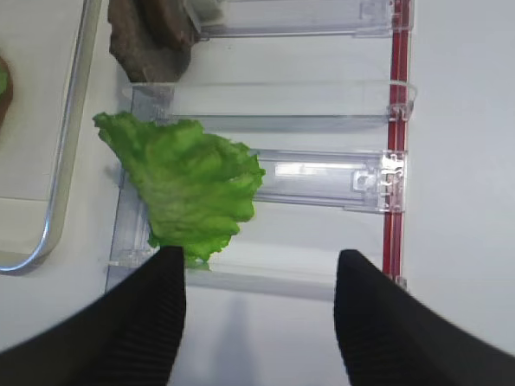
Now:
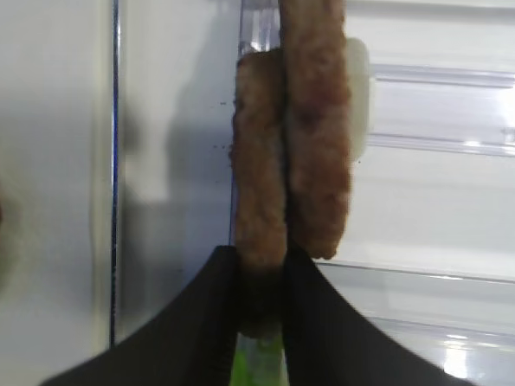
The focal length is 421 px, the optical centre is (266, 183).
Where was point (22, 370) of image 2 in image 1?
[1, 206]
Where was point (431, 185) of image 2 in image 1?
[275, 58]
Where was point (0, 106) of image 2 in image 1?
[25, 31]
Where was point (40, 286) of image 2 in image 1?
[25, 141]
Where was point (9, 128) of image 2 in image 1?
[27, 42]
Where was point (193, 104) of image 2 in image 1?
hidden
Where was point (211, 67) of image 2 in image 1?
hidden
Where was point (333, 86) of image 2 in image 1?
out of view
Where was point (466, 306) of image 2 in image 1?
[304, 137]
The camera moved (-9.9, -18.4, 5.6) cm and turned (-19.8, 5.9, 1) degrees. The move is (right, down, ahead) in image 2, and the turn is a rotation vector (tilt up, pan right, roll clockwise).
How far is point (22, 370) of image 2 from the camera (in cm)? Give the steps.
Same point in image 1: (1, 206)
Lens distortion: small
Without the rotation = (1, 206) rotated by (19.8, -5.9, -1) degrees = (-78, 58)
Shift in y = 58 - 370 = -312 px
Pixels from centre = 58 - 183 = -125 px
Depth = (focal length * move down - pixels from centre * move ahead) / shift = (421 * (-18.4) - (-125) * 5.6) / (-312) = (-7746.4 - (-700)) / (-312) = -7046.4 / (-312) = 22.6 cm
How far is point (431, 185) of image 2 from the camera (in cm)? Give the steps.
Same point in image 1: (275, 58)
Lens distortion: small
Without the rotation = (275, 58) rotated by (19.8, -5.9, -1) degrees = (225, -127)
Shift in y = -127 - 185 = -312 px
Pixels from centre = -127 - 183 = -310 px
Depth = (focal length * move down - pixels from centre * move ahead) / shift = (421 * (-18.4) - (-310) * 5.6) / (-312) = (-7746.4 - (-1736)) / (-312) = -6010.4 / (-312) = 19.3 cm
